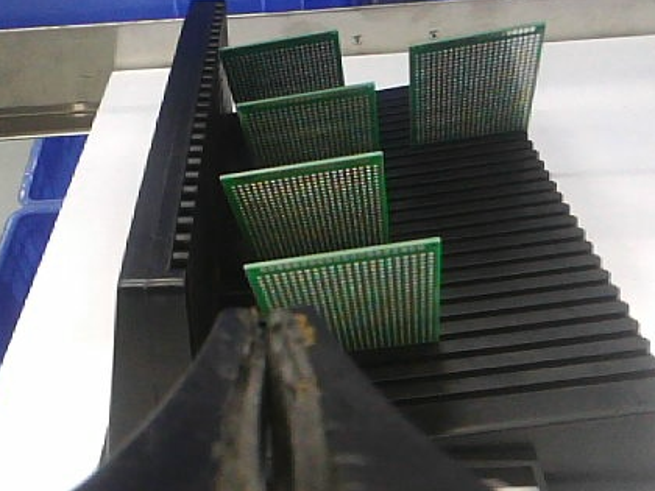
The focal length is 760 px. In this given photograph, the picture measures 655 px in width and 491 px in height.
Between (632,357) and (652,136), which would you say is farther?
(652,136)

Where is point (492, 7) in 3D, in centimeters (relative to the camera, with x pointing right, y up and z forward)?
(12.0, 17.5, 56.1)

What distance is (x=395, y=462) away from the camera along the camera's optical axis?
77 mm

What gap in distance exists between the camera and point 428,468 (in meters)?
0.076

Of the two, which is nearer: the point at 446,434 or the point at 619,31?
the point at 446,434

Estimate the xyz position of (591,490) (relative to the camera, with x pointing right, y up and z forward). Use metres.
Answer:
(0.089, -0.082, 0.277)

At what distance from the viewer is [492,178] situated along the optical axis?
1.231 feet

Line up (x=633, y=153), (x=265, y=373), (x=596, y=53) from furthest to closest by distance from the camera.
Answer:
(x=596, y=53) → (x=633, y=153) → (x=265, y=373)

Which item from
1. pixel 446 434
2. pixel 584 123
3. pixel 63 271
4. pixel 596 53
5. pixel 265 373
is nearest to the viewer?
pixel 265 373

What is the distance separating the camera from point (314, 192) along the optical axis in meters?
0.291

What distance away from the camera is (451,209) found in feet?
1.179

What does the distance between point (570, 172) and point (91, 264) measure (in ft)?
0.872

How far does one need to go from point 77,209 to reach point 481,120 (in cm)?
22.3

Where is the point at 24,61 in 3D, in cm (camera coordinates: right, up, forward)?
(-22.7, 13.8, 55.1)

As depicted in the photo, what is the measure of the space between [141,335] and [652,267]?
0.254 meters

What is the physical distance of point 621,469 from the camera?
276 millimetres

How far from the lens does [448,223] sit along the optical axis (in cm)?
35.1

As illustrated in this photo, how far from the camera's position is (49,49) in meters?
0.546

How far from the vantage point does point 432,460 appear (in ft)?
0.256

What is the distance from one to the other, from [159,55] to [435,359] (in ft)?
1.203

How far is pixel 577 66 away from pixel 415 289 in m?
0.344

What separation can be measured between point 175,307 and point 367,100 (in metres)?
0.147
